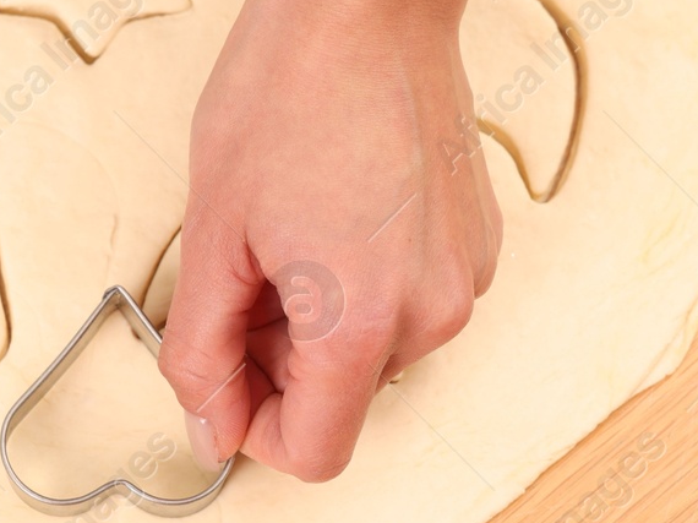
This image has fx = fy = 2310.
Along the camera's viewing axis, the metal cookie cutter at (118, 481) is 552 mm out.
